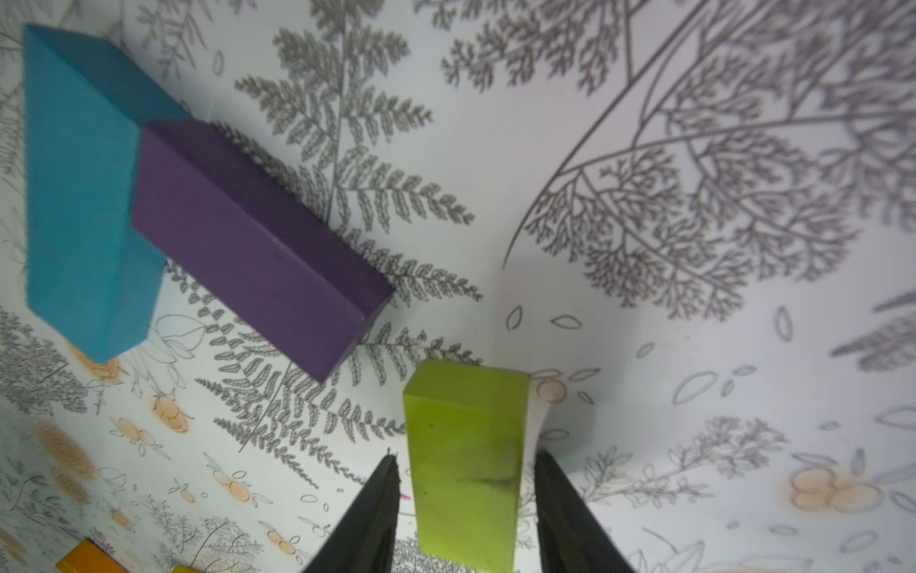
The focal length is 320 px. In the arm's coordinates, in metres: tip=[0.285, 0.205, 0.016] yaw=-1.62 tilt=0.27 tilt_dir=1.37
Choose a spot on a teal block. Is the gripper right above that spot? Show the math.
Teal block: at (93, 98)
Going straight down, the gripper lands at: (464, 471)
Error right in the picture: about -0.079 m
Error up in the picture: about 0.091 m
Picture right, in the arm's axes = (cos(yaw), sin(yaw)) = (cos(-1.62), sin(-1.62)) = (-0.049, -0.999)
Picture up, in the arm's axes = (-sin(yaw), cos(yaw)) = (0.999, -0.049)
Move = error right * picture right + error up * picture up = -0.079 * (-0.049, -0.999) + 0.091 * (0.999, -0.049) = (0.095, 0.074) m
New position = tip + move = (0.285, 0.205) + (0.095, 0.074) = (0.380, 0.279) m
Distance to move = sqrt(0.095^2 + 0.074^2) = 0.120 m
Lined up (within 0.02 m)? 0.120 >= 0.02, so no
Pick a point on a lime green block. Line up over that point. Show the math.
Lime green block: at (465, 404)
Going straight down, the gripper lands at: (464, 471)
Error right in the picture: about 0.002 m
Error up in the picture: about 0.029 m
Picture right, in the arm's axes = (cos(yaw), sin(yaw)) = (cos(-1.62), sin(-1.62)) = (-0.049, -0.999)
Picture up, in the arm's axes = (-sin(yaw), cos(yaw)) = (0.999, -0.049)
Move = error right * picture right + error up * picture up = 0.002 * (-0.049, -0.999) + 0.029 * (0.999, -0.049) = (0.029, -0.003) m
New position = tip + move = (0.285, 0.205) + (0.029, -0.003) = (0.314, 0.202) m
Distance to move = sqrt(0.029^2 + (-0.003)^2) = 0.029 m
Lined up to begin with (within 0.02 m)? 0.029 >= 0.02, so no
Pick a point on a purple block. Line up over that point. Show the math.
Purple block: at (211, 209)
Going straight down, the gripper lands at: (464, 471)
Error right in the picture: about -0.056 m
Error up in the picture: about 0.070 m
Picture right, in the arm's axes = (cos(yaw), sin(yaw)) = (cos(-1.62), sin(-1.62)) = (-0.049, -0.999)
Picture up, in the arm's axes = (-sin(yaw), cos(yaw)) = (0.999, -0.049)
Move = error right * picture right + error up * picture up = -0.056 * (-0.049, -0.999) + 0.070 * (0.999, -0.049) = (0.073, 0.053) m
New position = tip + move = (0.285, 0.205) + (0.073, 0.053) = (0.358, 0.258) m
Distance to move = sqrt(0.073^2 + 0.053^2) = 0.090 m
Lined up to begin with (within 0.02 m)? 0.090 >= 0.02, so no
